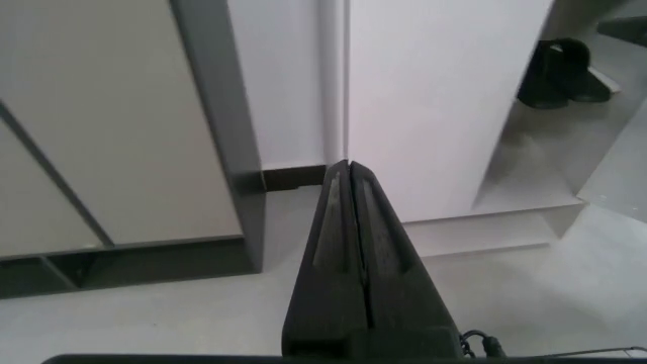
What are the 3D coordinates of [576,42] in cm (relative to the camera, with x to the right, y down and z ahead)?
(41.0, -23.4, 52.8)

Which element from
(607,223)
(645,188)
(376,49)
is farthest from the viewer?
(607,223)

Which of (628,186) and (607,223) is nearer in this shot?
(628,186)

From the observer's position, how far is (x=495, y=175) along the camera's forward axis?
65.6cm

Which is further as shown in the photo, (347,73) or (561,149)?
(561,149)

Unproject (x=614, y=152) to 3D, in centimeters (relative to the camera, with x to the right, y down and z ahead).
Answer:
(47.1, -5.7, 52.9)

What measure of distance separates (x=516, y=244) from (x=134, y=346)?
74.6 cm

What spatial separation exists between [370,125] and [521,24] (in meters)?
0.209

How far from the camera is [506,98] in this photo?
44.4cm

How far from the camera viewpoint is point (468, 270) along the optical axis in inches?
26.00

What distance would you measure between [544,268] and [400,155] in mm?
425

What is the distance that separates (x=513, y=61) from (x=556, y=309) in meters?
0.468

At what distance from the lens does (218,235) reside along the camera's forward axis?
57.1 cm

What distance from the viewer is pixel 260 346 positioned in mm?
566

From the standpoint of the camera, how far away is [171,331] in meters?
0.589

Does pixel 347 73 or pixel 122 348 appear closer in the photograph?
pixel 347 73

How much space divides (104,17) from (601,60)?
724mm

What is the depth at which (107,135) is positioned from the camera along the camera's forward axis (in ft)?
1.377

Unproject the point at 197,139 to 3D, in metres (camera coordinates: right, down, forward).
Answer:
(-0.166, -0.064, 0.436)

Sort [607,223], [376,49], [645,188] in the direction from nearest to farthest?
[376,49]
[645,188]
[607,223]

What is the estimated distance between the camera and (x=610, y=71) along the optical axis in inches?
20.94

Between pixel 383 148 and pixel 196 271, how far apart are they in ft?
1.457

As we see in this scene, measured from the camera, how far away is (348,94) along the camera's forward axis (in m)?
0.416
